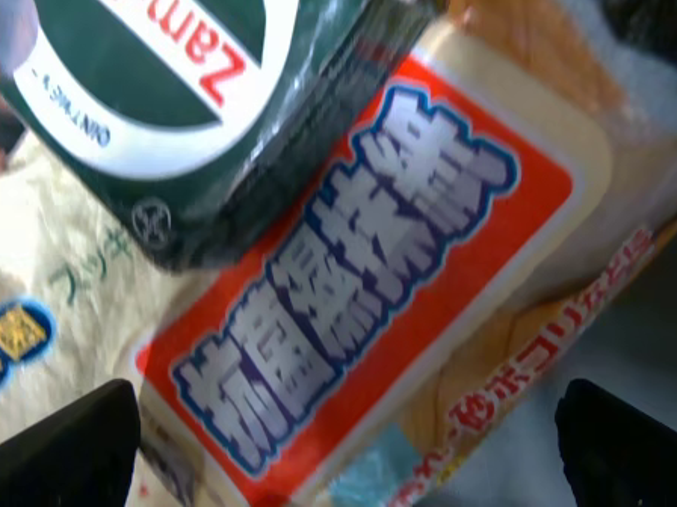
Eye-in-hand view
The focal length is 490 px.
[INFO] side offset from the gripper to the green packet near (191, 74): left 2.3 centimetres
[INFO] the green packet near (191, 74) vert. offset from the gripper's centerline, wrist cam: up 6.1 centimetres
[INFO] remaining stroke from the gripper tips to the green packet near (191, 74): 0.9 centimetres
